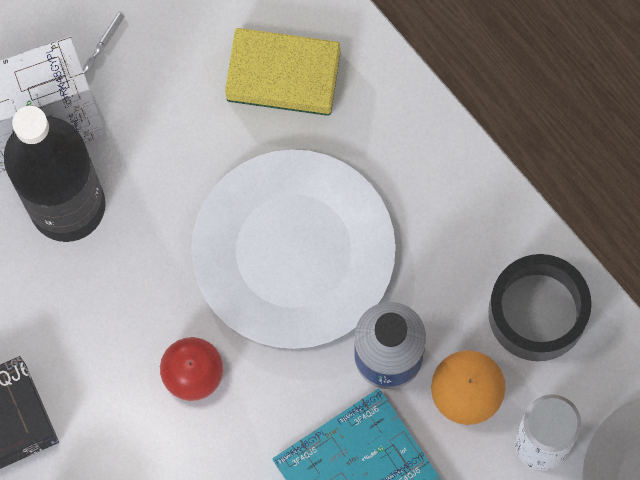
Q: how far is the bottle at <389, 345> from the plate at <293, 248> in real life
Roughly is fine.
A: 0.2m
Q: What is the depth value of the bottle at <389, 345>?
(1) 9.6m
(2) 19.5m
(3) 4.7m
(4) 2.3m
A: (4)
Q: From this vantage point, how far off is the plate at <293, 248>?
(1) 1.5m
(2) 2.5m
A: (2)
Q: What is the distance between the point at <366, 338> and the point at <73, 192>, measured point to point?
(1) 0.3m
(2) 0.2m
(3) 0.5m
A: (1)
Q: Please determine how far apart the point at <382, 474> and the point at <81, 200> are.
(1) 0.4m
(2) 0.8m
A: (1)
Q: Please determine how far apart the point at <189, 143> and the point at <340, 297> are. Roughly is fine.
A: 0.2m
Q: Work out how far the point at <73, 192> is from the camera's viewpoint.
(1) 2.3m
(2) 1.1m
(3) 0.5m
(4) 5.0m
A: (1)
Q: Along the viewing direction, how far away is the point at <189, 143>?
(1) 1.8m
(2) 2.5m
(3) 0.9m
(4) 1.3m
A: (2)
